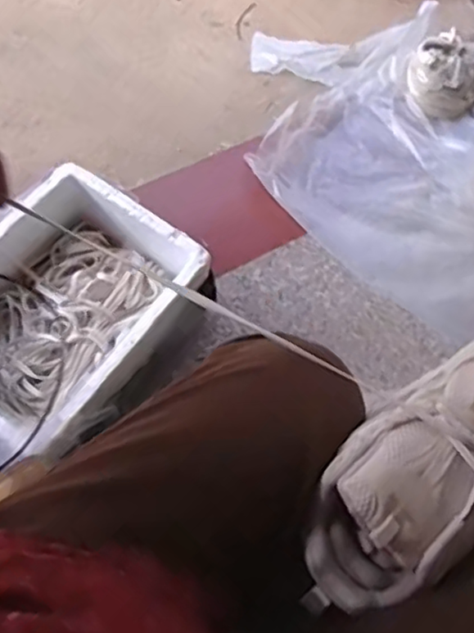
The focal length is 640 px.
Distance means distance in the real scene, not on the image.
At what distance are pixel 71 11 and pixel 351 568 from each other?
1.245 metres

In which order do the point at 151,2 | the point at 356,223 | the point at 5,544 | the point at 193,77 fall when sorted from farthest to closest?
the point at 151,2, the point at 193,77, the point at 356,223, the point at 5,544

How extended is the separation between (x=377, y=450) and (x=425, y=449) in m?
0.034

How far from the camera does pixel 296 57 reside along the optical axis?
1233mm

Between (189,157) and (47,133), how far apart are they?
10.54 inches

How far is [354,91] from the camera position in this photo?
116.1 centimetres

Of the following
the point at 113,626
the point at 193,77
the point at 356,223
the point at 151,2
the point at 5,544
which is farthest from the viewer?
the point at 151,2

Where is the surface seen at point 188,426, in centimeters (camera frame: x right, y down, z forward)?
(-3.6, 8.0, 48.4)

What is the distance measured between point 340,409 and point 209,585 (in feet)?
0.523

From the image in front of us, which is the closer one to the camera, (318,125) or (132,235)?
(132,235)

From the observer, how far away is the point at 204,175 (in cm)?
109.7

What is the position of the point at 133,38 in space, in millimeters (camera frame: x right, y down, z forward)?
(-210, -560, 1261)

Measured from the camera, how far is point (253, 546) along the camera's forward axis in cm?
46.1

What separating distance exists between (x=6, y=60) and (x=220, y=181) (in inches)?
20.88

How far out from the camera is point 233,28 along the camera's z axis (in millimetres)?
1315

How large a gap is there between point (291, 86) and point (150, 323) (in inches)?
25.76

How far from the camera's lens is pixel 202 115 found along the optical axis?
1157 mm

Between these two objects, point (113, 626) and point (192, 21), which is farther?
point (192, 21)

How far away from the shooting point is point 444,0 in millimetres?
1395

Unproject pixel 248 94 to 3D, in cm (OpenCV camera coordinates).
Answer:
(2.2, -42.5, 120.6)

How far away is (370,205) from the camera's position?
1.099 metres

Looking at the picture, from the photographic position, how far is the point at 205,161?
1.102 meters

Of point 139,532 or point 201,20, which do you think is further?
point 201,20
